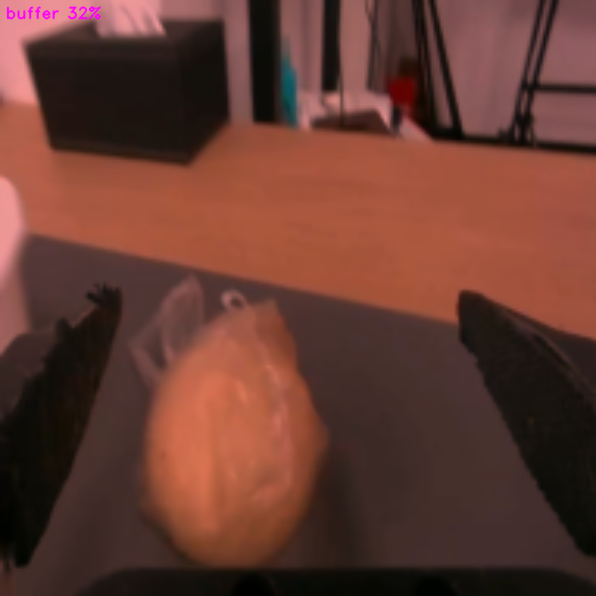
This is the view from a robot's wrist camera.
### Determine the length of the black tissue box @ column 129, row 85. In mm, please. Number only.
220

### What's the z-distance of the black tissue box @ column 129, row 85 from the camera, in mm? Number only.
431

